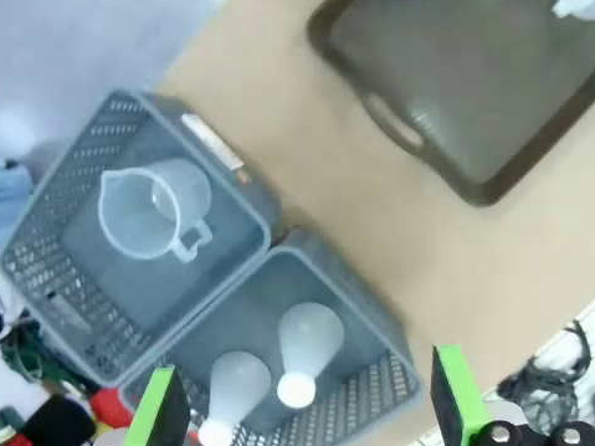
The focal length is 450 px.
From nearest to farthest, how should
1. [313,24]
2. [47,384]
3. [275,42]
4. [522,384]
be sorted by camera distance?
[313,24] → [275,42] → [522,384] → [47,384]

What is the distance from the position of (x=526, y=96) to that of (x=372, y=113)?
18.6 cm

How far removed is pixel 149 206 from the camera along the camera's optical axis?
542mm

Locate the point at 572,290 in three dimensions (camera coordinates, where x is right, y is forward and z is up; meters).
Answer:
(0.362, 0.514, -0.083)

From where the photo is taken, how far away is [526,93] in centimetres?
45.9

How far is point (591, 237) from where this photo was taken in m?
0.493

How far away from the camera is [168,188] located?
42.5 centimetres

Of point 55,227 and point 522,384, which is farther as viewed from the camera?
point 522,384

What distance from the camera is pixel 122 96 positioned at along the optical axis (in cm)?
41.9

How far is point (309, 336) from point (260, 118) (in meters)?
0.259

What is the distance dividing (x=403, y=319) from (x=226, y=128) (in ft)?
1.060

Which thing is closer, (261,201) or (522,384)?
(261,201)

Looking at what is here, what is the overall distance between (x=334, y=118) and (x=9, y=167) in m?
1.402

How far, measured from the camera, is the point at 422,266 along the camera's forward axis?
1.762 ft

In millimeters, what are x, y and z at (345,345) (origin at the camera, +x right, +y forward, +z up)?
(64, 569, -159)

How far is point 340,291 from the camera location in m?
0.426

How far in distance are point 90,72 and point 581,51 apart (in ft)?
4.998

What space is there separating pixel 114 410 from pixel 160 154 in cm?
138.5

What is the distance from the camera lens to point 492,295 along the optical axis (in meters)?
0.533

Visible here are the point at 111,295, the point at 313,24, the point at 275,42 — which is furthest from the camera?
the point at 111,295

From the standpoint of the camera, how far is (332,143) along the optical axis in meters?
0.514

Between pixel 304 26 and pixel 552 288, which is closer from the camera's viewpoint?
pixel 304 26

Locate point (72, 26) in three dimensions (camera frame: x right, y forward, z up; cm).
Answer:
(-81.2, 141.2, 73.5)
